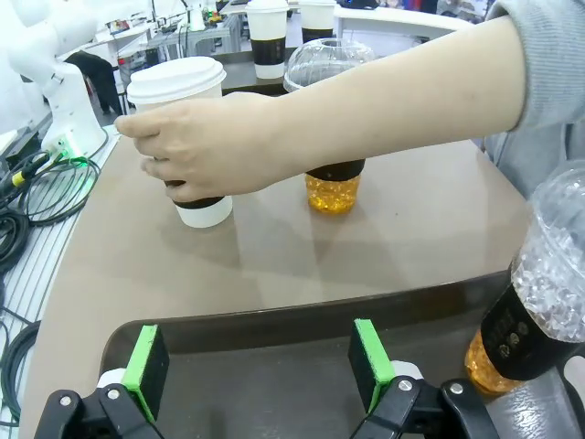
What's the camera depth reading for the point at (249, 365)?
The estimated depth of the point at (249, 365) from the camera is 234 millimeters.

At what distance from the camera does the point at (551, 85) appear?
By my estimate, the point at (551, 85) is 160 millimeters from the camera.

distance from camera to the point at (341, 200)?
The camera is separated from the point at (341, 200) by 347 millimeters.

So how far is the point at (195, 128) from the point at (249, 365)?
The direct distance between the point at (195, 128) and the point at (249, 365) works out to 178 millimeters.

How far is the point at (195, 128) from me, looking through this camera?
From where the picture was taken, the point at (195, 128) is about 222 millimeters away.

